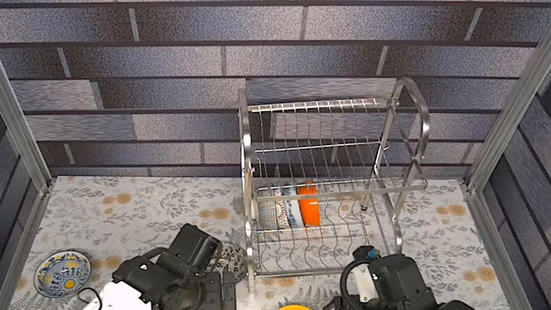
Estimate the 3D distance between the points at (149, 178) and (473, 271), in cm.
85.8
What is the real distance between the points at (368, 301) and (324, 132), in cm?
54.7
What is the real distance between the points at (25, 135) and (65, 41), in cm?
28.5
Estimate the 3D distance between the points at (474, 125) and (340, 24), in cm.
46.5
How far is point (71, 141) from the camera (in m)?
1.185
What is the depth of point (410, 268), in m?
0.635
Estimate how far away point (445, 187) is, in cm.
122.4
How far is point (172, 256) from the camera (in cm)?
63.6
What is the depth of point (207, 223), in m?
1.148
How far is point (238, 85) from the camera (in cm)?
106.1
